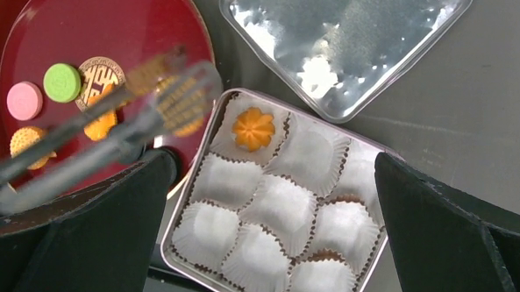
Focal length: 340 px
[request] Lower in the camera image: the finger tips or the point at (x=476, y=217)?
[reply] the point at (x=476, y=217)
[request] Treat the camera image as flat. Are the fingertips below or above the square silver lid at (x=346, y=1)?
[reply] below
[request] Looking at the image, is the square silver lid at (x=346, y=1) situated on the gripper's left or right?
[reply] right
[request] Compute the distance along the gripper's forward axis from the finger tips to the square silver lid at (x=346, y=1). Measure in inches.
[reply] 8.7 in
